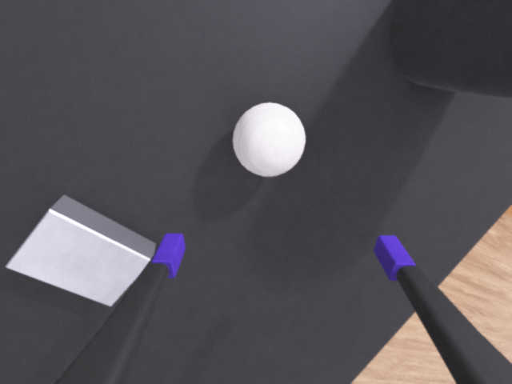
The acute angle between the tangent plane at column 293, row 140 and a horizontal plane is 26°.
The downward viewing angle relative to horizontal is 61°.
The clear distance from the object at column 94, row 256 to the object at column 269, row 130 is 9 cm.
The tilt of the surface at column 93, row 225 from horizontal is 90°.
